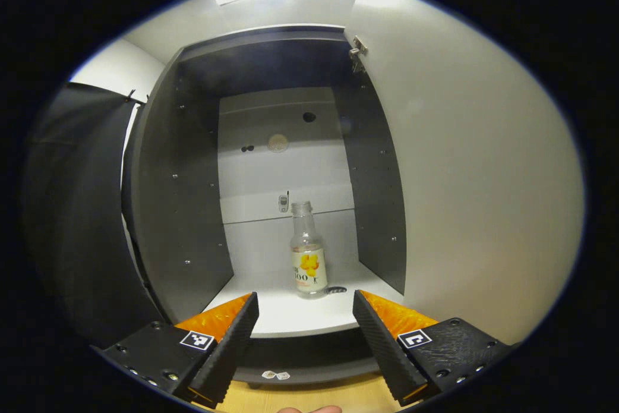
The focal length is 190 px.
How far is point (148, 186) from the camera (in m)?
0.181
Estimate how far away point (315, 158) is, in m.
0.480
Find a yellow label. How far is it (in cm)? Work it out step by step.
Location: (309, 272)
Edges: (293, 273), (325, 269)
Span in the image = √((325 − 293)² + (273 − 269)²) = 32 px
True span ≈ 5.6 cm
Distance = focal length × true span ÷ span in the image = 190 × 5.6 ÷ 32 = 33.2 cm
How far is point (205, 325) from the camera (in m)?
0.081
